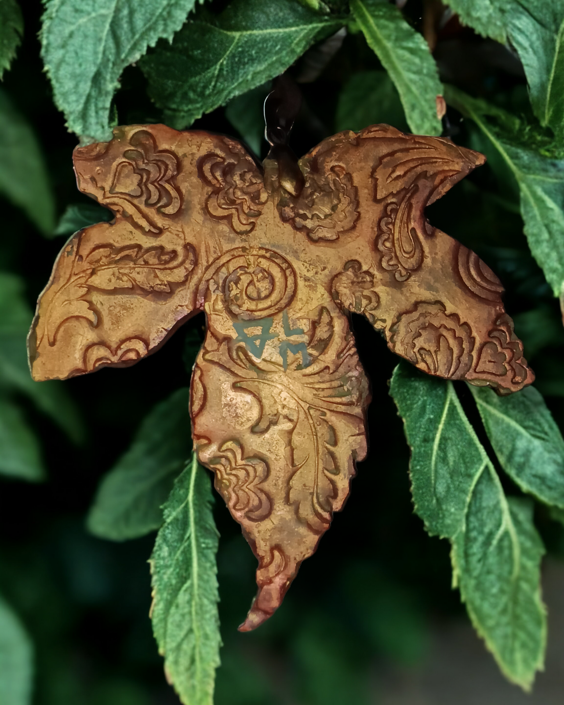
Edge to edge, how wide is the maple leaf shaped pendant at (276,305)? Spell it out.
seven centimetres
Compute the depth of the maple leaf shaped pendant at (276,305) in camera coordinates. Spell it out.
thirteen centimetres
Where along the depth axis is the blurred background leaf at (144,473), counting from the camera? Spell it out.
sixteen centimetres
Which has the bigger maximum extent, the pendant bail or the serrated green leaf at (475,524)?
the serrated green leaf
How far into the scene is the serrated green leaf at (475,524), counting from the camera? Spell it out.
fifteen centimetres
